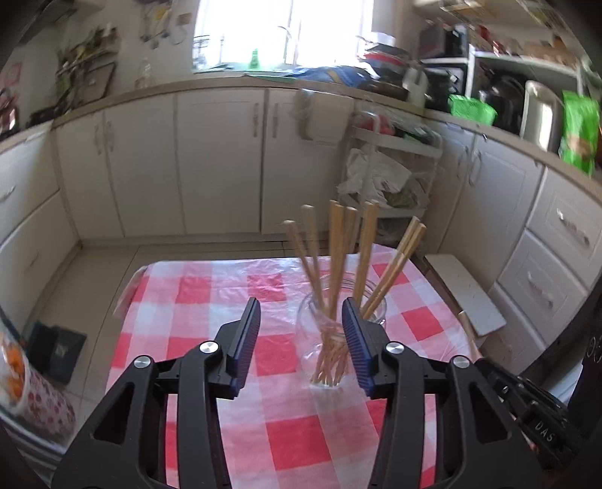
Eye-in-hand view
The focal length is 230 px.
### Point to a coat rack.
no coat rack in this image

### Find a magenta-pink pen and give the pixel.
no magenta-pink pen in view

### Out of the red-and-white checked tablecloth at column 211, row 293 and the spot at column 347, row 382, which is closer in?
the spot at column 347, row 382

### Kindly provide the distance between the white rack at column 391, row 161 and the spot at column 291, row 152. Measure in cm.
38.2cm

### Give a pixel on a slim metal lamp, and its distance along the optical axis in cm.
not in the image

